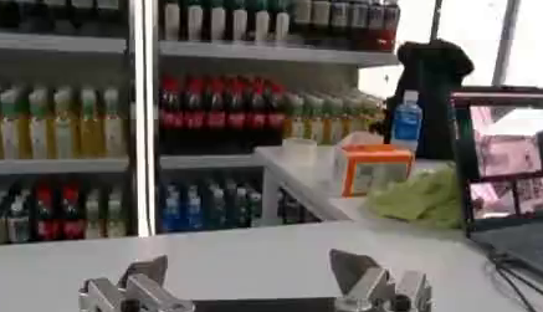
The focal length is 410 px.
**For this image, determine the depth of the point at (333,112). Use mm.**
Approximately 1498 mm.

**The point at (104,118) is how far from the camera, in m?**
It's roughly 1.246 m from the lens.

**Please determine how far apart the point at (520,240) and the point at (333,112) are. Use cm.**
Around 91.2 cm, point to point.

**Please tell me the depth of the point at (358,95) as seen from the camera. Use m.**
Depth: 1.643 m.

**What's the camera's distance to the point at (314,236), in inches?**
About 25.0 in from the camera.

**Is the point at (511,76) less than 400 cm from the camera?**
Yes

